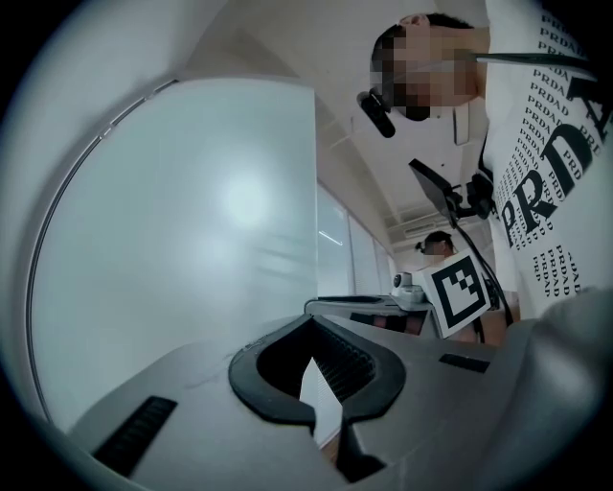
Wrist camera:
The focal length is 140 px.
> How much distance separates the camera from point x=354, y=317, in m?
roughly 0.134 m
